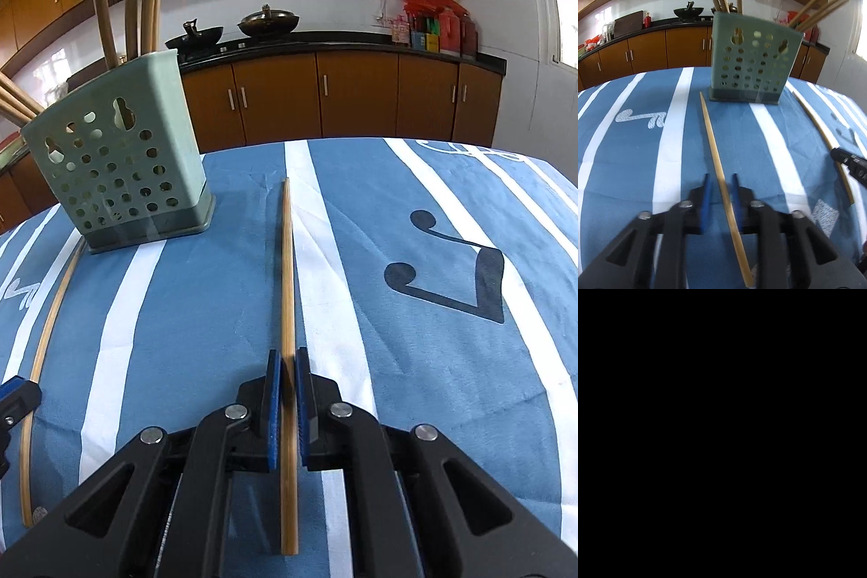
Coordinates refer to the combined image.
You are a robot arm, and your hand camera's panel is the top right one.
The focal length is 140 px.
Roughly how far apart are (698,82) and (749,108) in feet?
0.41

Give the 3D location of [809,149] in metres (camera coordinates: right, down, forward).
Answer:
(0.127, 0.007, 0.170)

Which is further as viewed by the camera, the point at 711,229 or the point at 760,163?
the point at 760,163

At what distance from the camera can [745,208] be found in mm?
76

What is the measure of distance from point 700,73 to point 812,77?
6.042 ft

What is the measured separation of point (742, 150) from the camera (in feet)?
0.52

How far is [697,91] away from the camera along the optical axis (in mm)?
236

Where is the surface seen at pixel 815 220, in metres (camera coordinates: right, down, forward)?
(0.102, 0.083, 0.106)

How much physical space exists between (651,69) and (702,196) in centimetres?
142.8

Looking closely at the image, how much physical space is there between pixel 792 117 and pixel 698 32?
3.990ft

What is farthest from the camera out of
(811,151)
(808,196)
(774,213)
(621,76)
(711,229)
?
(621,76)

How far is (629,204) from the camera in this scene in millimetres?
102

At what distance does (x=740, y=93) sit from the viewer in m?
0.21

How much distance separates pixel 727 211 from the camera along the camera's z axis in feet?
0.37

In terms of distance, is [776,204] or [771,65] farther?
[771,65]

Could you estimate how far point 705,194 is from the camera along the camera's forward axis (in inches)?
3.57

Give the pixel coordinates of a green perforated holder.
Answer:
(754, 66)

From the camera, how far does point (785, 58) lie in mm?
162
